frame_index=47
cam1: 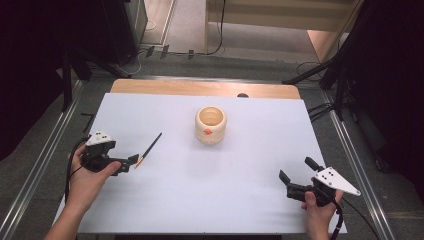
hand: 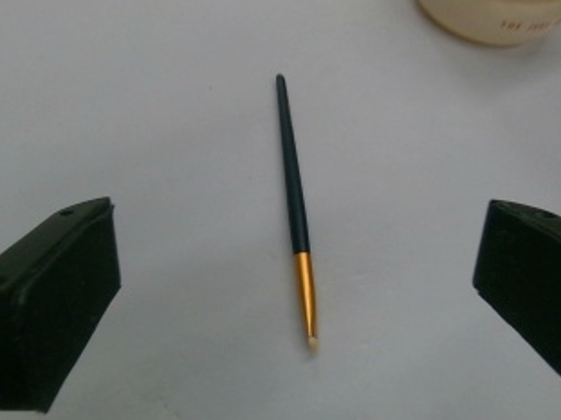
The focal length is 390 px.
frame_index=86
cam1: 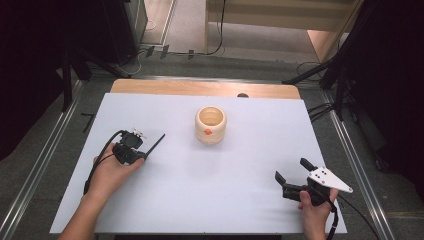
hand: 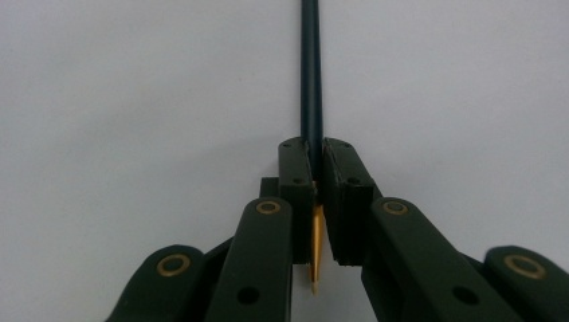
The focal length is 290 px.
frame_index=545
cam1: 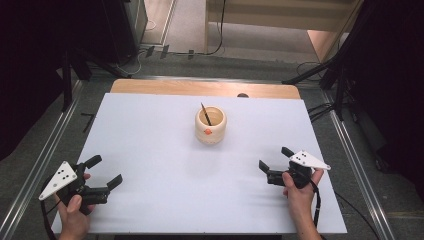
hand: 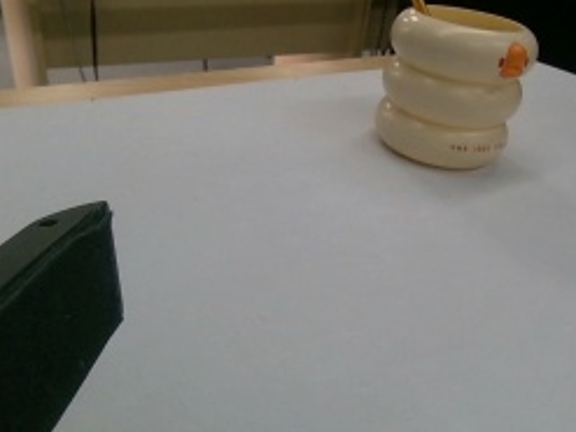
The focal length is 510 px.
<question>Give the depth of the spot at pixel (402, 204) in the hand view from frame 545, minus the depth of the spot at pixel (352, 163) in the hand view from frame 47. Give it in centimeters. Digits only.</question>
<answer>11.2</answer>
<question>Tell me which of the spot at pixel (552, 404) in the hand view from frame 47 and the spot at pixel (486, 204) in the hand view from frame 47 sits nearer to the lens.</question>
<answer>spot at pixel (552, 404) in the hand view from frame 47</answer>
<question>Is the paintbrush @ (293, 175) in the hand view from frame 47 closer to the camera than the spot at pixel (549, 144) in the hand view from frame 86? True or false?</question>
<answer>False</answer>
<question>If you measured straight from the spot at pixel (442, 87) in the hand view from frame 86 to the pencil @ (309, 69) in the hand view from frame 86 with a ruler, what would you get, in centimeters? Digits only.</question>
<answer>5.3</answer>
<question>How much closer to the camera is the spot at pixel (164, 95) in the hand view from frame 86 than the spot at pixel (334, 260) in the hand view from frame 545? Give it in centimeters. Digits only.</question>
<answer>14.8</answer>
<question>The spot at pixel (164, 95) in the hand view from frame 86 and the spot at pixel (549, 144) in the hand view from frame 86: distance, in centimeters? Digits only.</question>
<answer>15.1</answer>
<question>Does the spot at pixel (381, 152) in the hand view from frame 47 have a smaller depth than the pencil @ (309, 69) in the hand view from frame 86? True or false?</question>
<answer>False</answer>
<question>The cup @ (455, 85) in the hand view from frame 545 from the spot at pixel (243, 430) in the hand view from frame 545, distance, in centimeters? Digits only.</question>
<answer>25.9</answer>
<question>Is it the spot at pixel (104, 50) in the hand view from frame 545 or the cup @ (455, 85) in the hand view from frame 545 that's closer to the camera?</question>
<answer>cup @ (455, 85) in the hand view from frame 545</answer>
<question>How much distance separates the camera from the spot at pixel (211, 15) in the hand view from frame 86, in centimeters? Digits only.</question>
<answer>11.7</answer>
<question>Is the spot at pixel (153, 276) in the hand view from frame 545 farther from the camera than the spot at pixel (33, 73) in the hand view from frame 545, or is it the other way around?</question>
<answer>spot at pixel (33, 73) in the hand view from frame 545</answer>
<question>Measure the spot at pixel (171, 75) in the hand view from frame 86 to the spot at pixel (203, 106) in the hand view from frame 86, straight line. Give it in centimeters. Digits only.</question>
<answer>1.8</answer>
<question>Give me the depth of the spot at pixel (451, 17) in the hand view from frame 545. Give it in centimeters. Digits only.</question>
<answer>38.4</answer>
